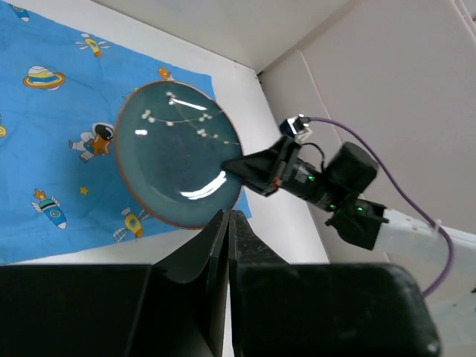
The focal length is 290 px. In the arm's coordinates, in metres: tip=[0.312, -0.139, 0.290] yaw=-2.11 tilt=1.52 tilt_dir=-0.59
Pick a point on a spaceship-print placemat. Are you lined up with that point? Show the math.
Spaceship-print placemat: at (67, 78)
Where the gripper would land if lowered straight down: (46, 301)
Gap right in the image: about -0.079 m, after correcting for the viewing angle (in raw pixels, the point is right of the landing spot)
Gap up in the image: about 0.298 m
Image right, in the arm's axes = (cos(yaw), sin(yaw)) = (cos(-2.11), sin(-2.11)) = (-0.513, -0.858)
Image up, in the arm's axes = (-sin(yaw), cos(yaw)) = (0.858, -0.513)
Move = gap right * image right + gap up * image up = -0.079 * (-0.513, -0.858) + 0.298 * (0.858, -0.513) = (0.296, -0.085) m
Target = tip + move = (0.312, -0.139) + (0.296, -0.085) = (0.608, -0.224) m
Length of the move = sqrt(0.296^2 + (-0.085)^2) = 0.308 m
Lined up (within 0.02 m)? 0.308 >= 0.02, so no
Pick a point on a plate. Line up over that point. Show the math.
Plate: at (175, 137)
Where the gripper would land if lowered straight down: (46, 301)
Gap right in the image: about 0.068 m
Gap up in the image: about 0.224 m
Image right, in the arm's axes = (cos(yaw), sin(yaw)) = (cos(-2.11), sin(-2.11)) = (-0.513, -0.858)
Image up, in the arm's axes = (-sin(yaw), cos(yaw)) = (0.858, -0.513)
Move = gap right * image right + gap up * image up = 0.068 * (-0.513, -0.858) + 0.224 * (0.858, -0.513) = (0.157, -0.173) m
Target = tip + move = (0.312, -0.139) + (0.157, -0.173) = (0.469, -0.312) m
Length of the move = sqrt(0.157^2 + (-0.173)^2) = 0.234 m
Lined up to begin with (within 0.02 m)? 0.234 >= 0.02, so no
